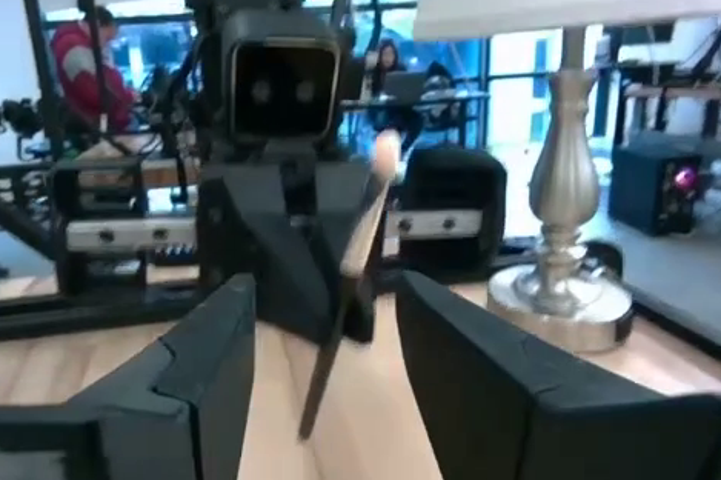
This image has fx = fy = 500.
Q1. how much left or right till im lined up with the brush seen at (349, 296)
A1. right: 0.005 m

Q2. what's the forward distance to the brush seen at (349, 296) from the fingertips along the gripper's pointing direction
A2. 0.016 m

